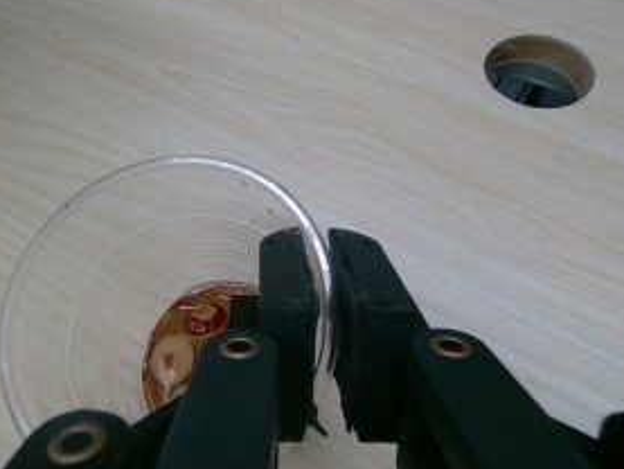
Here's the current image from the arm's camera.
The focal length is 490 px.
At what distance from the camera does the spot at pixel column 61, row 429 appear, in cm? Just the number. 5.8
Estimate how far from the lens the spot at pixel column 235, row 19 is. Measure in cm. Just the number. 27.5
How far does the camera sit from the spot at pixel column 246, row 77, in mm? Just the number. 253
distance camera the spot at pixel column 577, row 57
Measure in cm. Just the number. 25.2
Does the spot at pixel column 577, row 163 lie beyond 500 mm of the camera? Nope.
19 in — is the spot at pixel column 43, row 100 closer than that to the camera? Yep.
